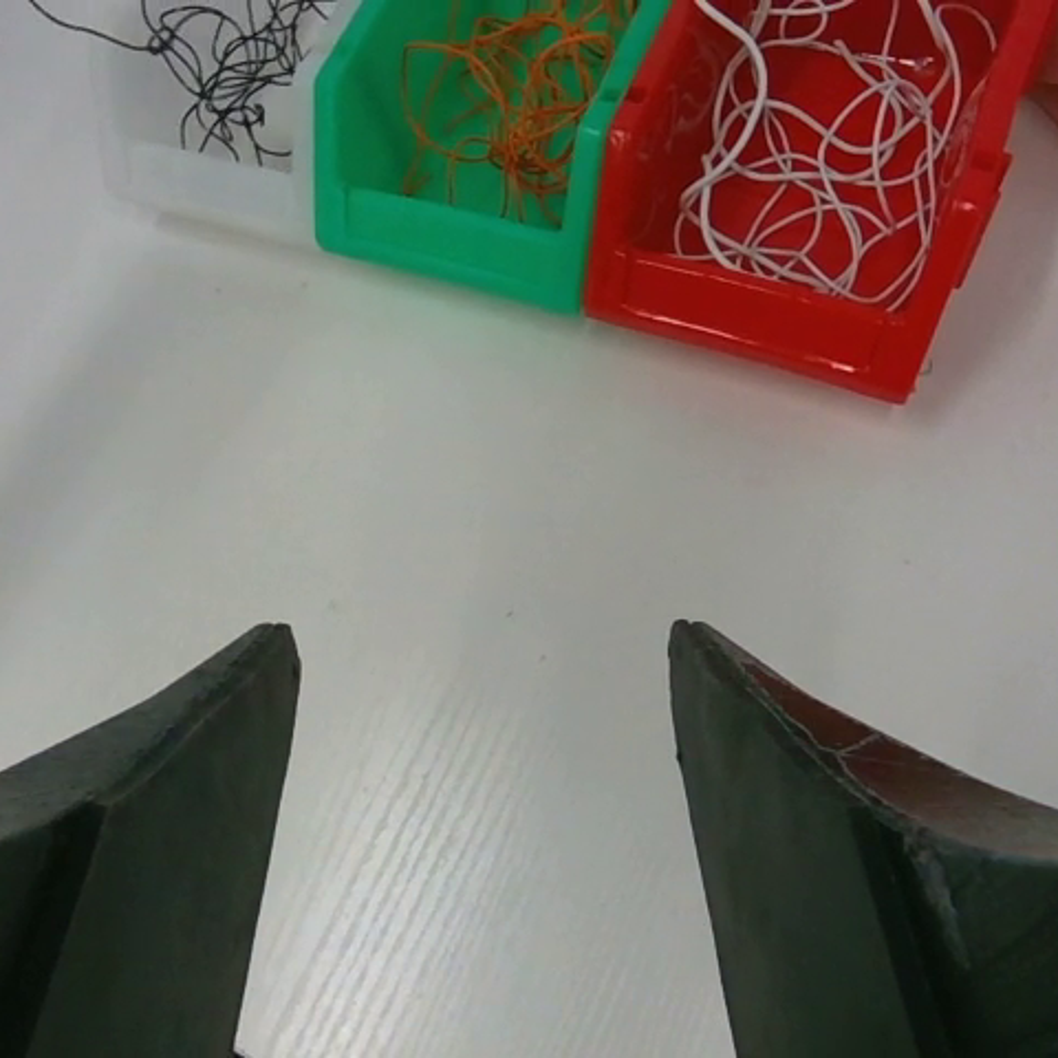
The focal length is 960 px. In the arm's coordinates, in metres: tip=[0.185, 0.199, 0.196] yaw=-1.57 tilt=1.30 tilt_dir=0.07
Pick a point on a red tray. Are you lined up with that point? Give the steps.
Red tray: pixel (825, 336)
Spot straight below the gripper: (621, 795)
Gap right in the picture: about 0.082 m
Gap up in the picture: about 0.143 m
Picture right, in the arm's axes = (cos(yaw), sin(yaw)) = (cos(-1.57), sin(-1.57)) = (0.001, -1.000)
Picture up, in the arm's axes = (-sin(yaw), cos(yaw)) = (1.000, 0.001)
Move = gap right * picture right + gap up * picture up = 0.082 * (0.001, -1.000) + 0.143 * (1.000, 0.001) = (0.143, -0.082) m
New position = tip + move = (0.185, 0.199) + (0.143, -0.082) = (0.328, 0.117) m
Distance to move = sqrt(0.143^2 + (-0.082)^2) = 0.165 m
Lined up (within 0.02 m)? 0.165 >= 0.02, so no
